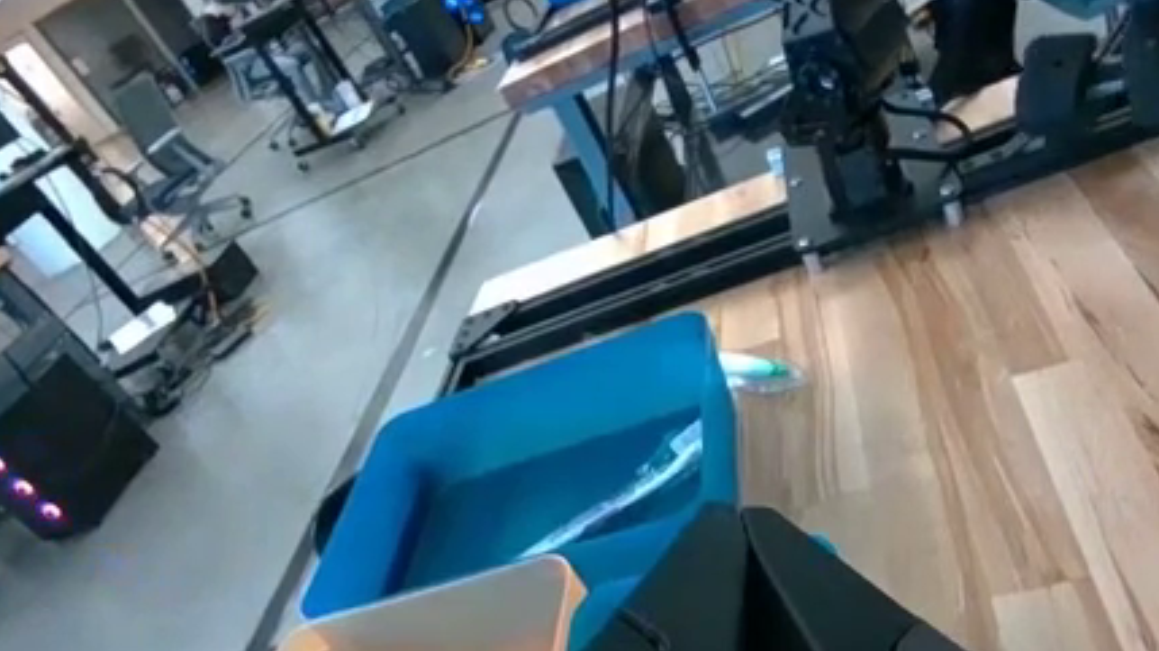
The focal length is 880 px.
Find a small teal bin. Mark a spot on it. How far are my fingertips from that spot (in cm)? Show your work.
Where the fingertips would meet: at (742, 562), depth ≈ 11.0 cm
Small teal bin: at (514, 452), depth ≈ 63.8 cm
Ahead = object depth - fingertip depth = 63.8 - 11.0 = 52.8 cm
Right of the fingertips ≈ -11.7 cm
Down from the fingertips ≈ 1.2 cm
Distance = √(ahead² + right² + down²) = √(52.8² + (-11.7)² + 1.2²) = 54.1 cm
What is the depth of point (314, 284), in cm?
405.4
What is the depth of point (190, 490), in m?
3.015
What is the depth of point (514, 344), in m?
0.746
